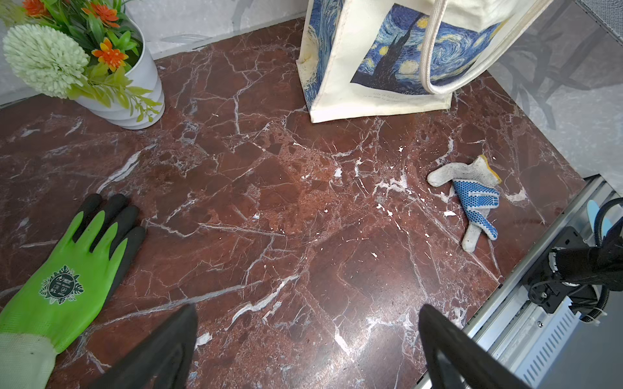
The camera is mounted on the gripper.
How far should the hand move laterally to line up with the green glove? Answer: Left by 0.323 m
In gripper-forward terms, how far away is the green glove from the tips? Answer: 0.124 m
